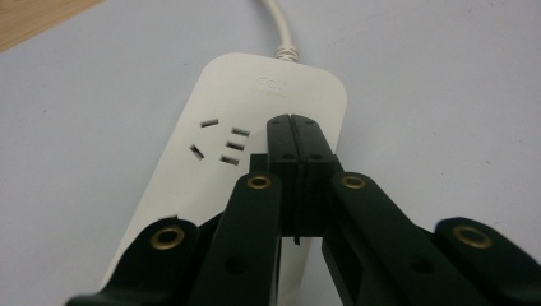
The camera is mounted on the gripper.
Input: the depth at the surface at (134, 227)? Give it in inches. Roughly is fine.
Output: About 4 in from the camera.
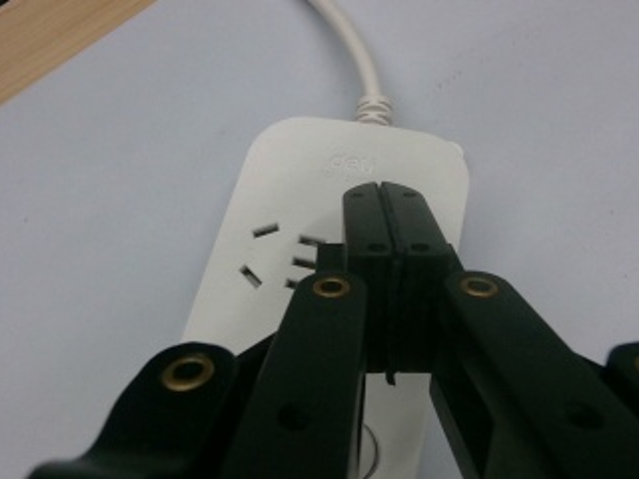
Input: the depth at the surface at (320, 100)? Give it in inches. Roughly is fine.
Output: About 7 in from the camera.
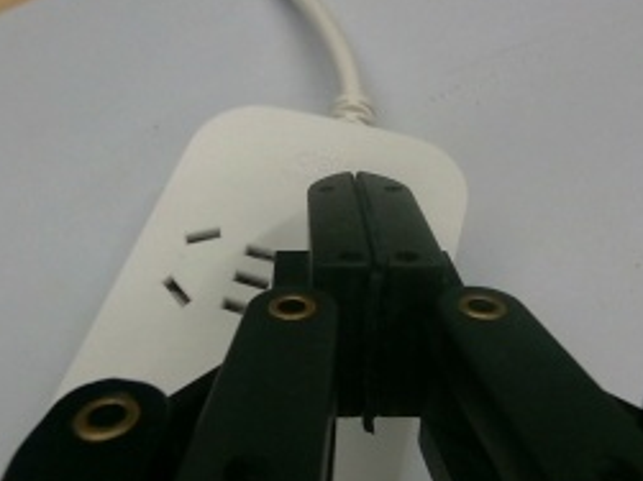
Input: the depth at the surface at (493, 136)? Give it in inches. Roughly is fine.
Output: About 7 in from the camera.
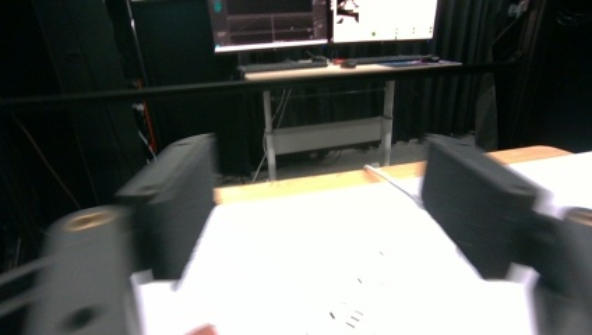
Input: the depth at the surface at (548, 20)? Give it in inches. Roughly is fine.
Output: About 48 in from the camera.
